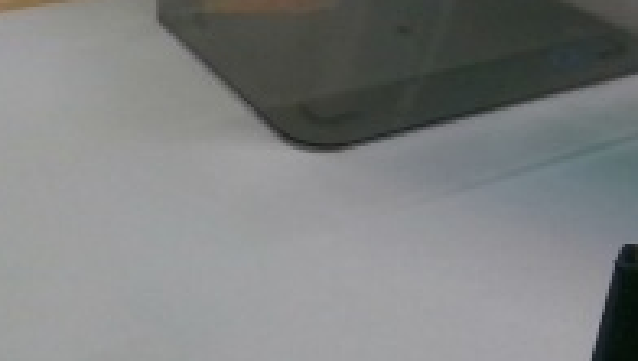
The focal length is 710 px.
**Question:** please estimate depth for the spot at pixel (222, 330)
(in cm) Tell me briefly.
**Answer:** The camera sees the spot at pixel (222, 330) at a depth of 21.1 centimeters.

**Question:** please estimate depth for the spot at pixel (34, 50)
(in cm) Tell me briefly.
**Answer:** The camera sees the spot at pixel (34, 50) at a depth of 34.7 centimeters.

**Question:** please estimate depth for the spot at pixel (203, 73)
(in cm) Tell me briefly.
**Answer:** The camera sees the spot at pixel (203, 73) at a depth of 34.4 centimeters.

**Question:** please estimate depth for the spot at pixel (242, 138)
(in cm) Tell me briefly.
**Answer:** The camera sees the spot at pixel (242, 138) at a depth of 29.9 centimeters.

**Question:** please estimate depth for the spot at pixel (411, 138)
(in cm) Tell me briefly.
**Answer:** The camera sees the spot at pixel (411, 138) at a depth of 31.3 centimeters.

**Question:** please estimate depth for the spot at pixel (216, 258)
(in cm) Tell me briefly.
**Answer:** The camera sees the spot at pixel (216, 258) at a depth of 23.7 centimeters.

